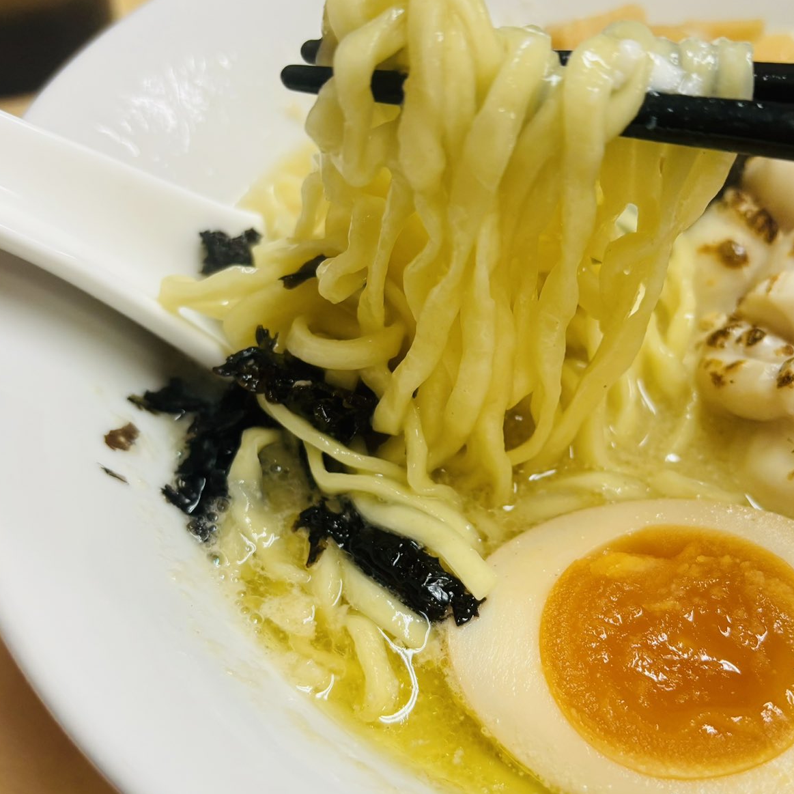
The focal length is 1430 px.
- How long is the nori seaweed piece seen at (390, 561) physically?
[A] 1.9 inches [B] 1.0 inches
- B
